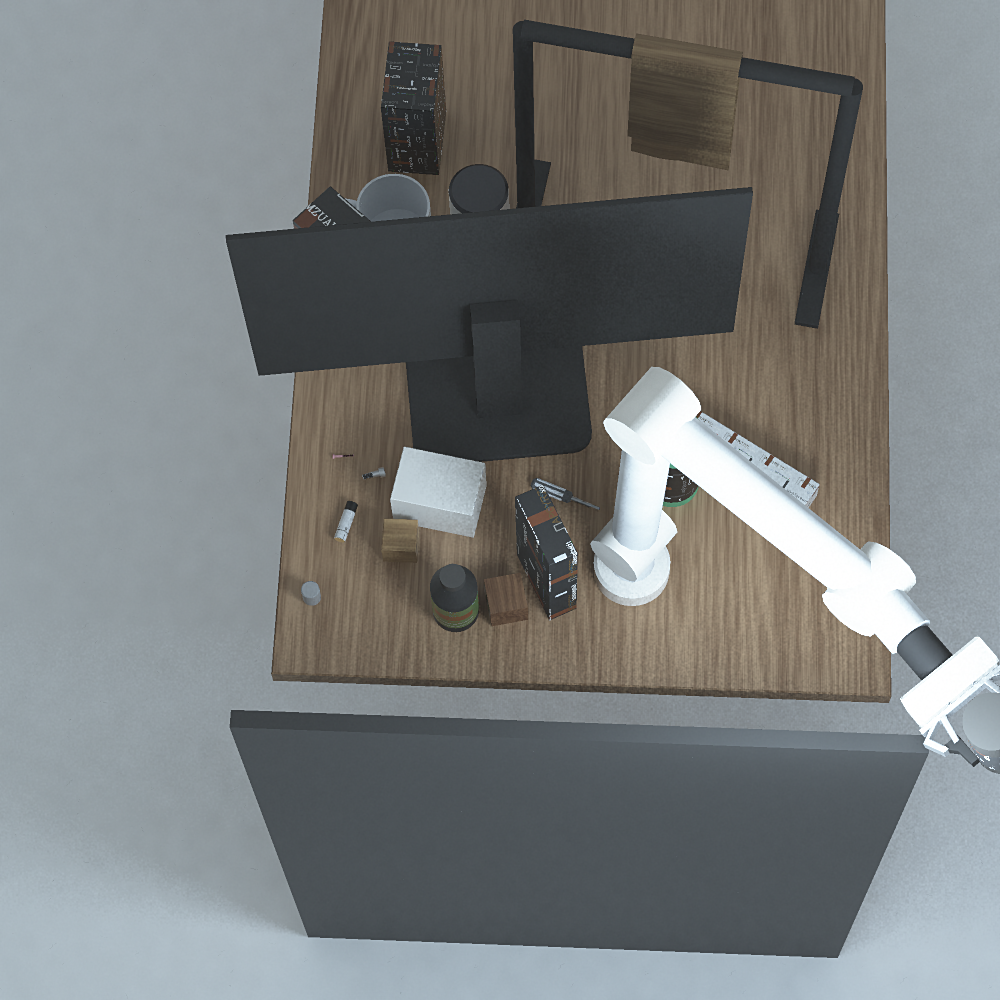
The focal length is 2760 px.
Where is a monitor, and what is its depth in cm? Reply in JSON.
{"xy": [494, 306], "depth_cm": 314.5}
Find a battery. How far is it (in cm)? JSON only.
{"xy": [346, 521], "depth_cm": 333.7}
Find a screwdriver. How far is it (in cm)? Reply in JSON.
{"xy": [561, 493], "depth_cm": 334.3}
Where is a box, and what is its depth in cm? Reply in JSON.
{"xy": [546, 552], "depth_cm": 312.8}
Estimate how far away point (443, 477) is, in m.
3.290
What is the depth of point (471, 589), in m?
3.218
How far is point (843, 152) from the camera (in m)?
3.158
